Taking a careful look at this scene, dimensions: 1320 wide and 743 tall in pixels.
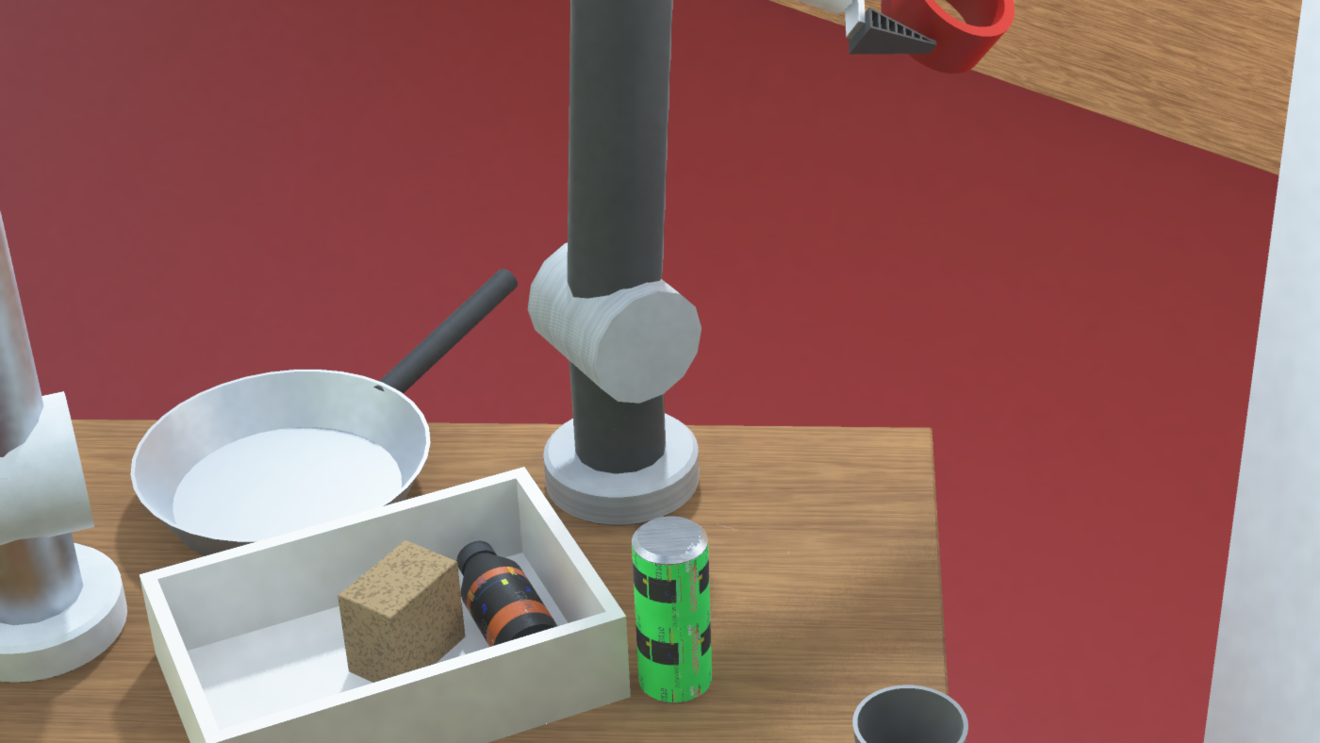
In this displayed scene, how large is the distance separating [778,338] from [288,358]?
31.29 inches

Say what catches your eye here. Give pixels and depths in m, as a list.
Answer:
- box (402, 613): 1.587 m
- bottle (500, 596): 1.630 m

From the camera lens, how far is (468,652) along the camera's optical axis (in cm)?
165.5

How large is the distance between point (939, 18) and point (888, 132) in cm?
251.0

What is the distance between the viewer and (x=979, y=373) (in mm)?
3527

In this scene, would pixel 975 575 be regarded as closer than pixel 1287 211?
No

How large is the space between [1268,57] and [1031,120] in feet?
1.58

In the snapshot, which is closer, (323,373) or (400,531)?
(400,531)

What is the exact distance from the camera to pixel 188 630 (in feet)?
5.44

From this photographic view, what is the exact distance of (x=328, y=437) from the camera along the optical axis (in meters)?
1.89

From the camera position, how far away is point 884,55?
14.784ft

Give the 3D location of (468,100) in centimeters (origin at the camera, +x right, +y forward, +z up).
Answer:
(-37.7, 439.9, 53.3)

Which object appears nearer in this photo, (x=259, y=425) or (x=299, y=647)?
(x=299, y=647)

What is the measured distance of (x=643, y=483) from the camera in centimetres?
177.0

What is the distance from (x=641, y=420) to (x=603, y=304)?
11.8 centimetres

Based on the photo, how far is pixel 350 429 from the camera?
189.7 cm

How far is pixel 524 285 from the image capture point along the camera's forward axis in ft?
12.47

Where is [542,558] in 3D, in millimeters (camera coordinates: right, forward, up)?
(-89, 1700, -142)
